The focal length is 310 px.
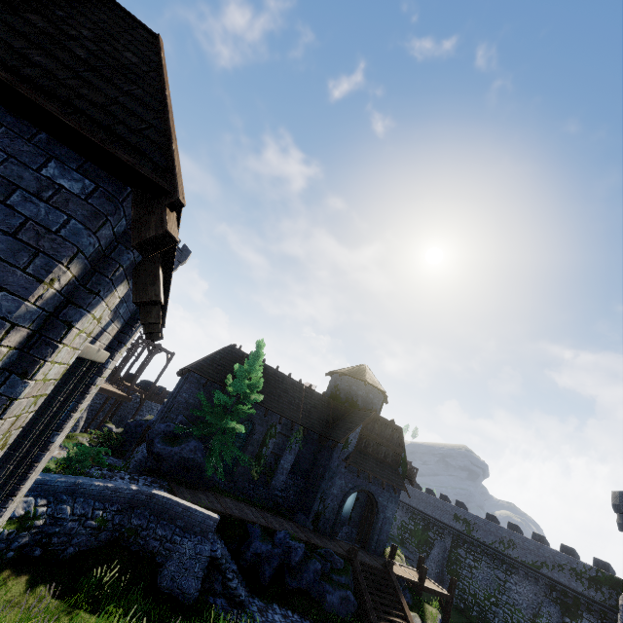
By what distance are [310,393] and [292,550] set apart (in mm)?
12155

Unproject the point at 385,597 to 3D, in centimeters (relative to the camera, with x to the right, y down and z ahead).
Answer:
(429, 1647, 1795)

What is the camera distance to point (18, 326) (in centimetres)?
246

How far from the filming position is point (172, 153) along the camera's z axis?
9.13 ft

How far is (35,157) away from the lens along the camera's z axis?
2596 mm

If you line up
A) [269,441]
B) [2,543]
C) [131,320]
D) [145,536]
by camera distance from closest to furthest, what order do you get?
[131,320] < [2,543] < [145,536] < [269,441]

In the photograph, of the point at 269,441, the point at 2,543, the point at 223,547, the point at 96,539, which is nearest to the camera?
the point at 2,543

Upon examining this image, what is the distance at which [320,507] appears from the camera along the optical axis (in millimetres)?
21406

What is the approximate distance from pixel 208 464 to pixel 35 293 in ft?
59.5

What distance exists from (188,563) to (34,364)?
521 inches

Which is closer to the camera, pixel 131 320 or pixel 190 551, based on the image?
pixel 131 320

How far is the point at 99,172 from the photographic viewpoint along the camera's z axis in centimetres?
279

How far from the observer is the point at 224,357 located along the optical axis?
24.1 meters

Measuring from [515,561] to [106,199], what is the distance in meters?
48.9

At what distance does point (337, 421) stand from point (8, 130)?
26636mm

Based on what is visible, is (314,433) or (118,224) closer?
(118,224)

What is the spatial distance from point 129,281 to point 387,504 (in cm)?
2613

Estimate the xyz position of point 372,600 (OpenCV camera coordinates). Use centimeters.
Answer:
(347, 1646, 1777)

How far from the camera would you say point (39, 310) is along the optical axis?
103 inches

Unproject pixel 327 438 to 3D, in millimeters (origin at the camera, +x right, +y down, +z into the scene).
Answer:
(1269, 10036, 24609)

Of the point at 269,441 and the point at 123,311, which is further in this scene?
the point at 269,441

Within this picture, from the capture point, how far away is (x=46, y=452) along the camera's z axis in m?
5.63

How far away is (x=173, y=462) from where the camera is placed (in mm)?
17484
